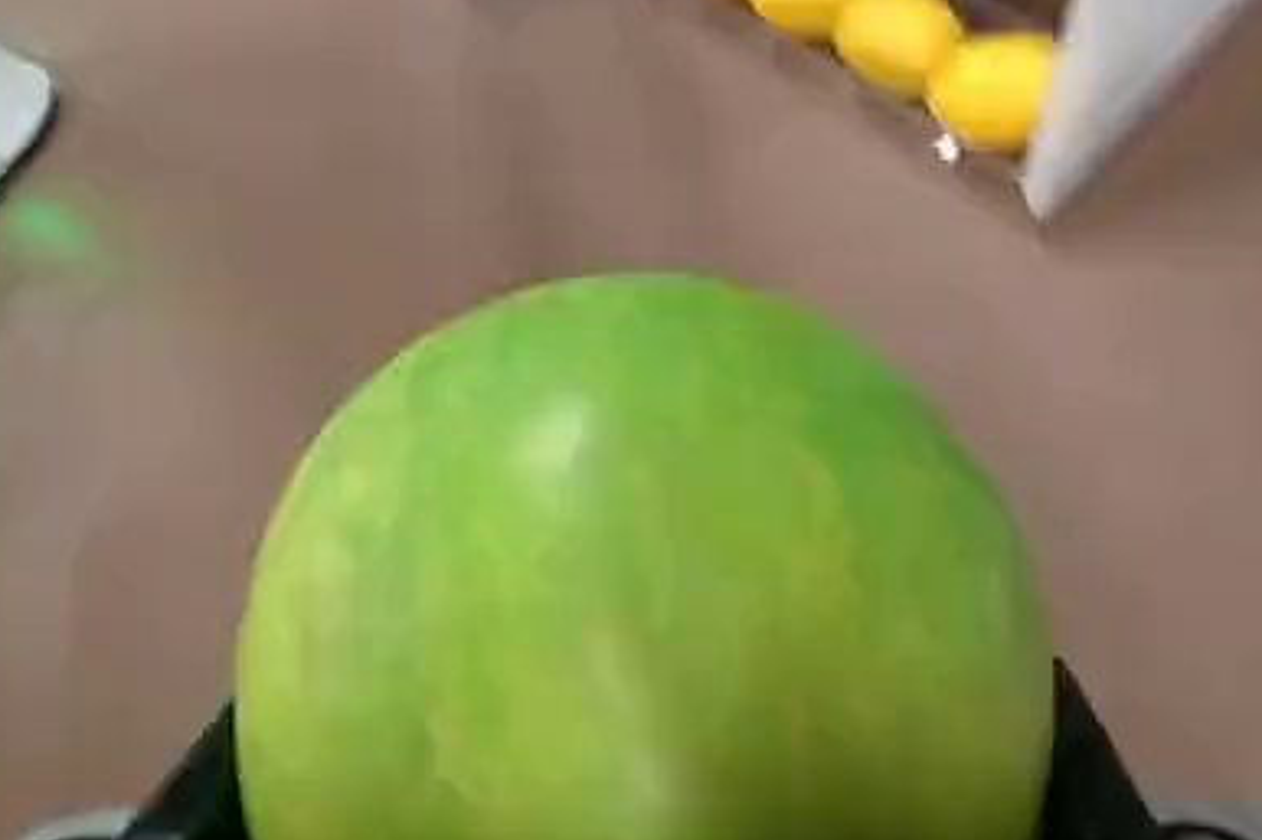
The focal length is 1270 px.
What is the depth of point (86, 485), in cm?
77.3
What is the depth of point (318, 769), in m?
0.102
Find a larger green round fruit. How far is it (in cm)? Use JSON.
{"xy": [648, 658], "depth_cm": 9.8}
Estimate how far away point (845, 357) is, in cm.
12.3
